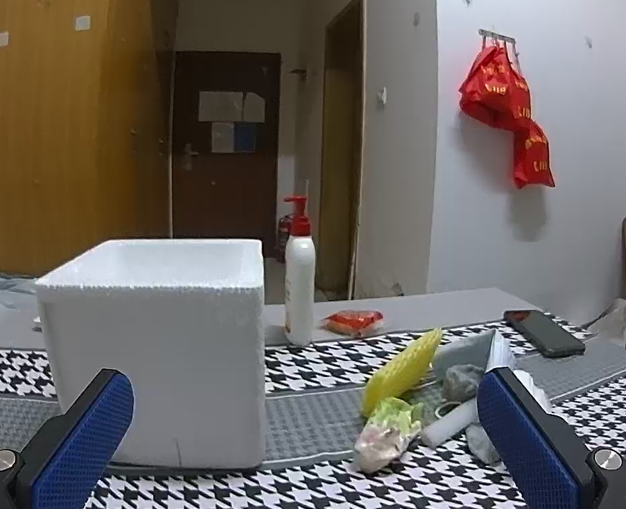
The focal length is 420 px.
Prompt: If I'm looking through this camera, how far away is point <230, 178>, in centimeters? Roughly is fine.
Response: 394

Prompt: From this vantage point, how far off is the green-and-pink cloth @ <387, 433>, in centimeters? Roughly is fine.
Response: 32

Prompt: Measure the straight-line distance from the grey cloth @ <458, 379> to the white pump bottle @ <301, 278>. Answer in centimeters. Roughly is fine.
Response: 24

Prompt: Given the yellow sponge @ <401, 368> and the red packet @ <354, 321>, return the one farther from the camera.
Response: red packet

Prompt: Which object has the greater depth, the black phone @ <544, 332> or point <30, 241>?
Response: point <30, 241>

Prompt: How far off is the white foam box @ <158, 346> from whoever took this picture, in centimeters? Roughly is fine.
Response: 27

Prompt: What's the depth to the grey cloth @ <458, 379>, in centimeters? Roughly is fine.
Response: 39

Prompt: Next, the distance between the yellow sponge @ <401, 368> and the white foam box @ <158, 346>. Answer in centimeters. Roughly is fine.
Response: 23

